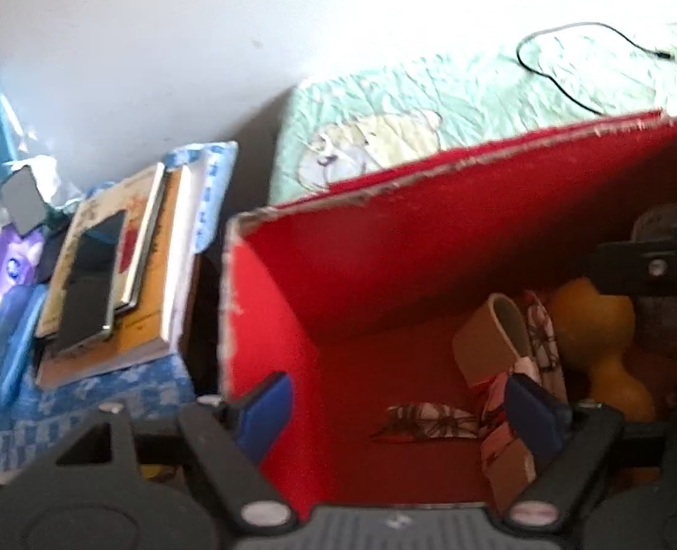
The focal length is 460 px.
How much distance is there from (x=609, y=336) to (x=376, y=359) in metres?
0.149

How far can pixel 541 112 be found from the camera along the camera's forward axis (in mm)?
417

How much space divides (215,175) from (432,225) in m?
0.370

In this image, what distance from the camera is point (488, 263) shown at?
0.262 meters

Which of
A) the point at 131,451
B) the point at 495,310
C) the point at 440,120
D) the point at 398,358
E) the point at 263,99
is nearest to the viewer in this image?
the point at 131,451

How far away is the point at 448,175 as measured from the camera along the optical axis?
20.9 cm

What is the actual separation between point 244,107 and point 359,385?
0.471 metres

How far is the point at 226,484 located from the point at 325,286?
0.646ft

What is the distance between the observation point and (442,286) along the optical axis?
275 mm

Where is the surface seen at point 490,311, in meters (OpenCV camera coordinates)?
(0.083, 0.020, 0.240)

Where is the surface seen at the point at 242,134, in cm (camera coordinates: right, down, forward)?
(-14.7, -20.7, 64.7)

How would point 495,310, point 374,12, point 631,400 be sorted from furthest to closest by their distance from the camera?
point 374,12, point 495,310, point 631,400

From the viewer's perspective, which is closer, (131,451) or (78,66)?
(131,451)

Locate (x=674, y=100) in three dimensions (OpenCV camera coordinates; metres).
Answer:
(0.363, -0.196, 0.376)

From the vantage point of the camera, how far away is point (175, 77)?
0.568 meters

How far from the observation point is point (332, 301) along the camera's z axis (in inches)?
10.88

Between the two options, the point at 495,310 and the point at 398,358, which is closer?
the point at 495,310

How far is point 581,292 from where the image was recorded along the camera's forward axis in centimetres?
22.2

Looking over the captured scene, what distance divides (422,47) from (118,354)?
512 millimetres

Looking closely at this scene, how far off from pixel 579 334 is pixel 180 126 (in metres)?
0.605

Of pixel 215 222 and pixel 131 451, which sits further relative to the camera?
pixel 215 222

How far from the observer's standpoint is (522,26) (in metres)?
0.515

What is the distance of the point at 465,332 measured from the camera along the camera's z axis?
0.261 metres
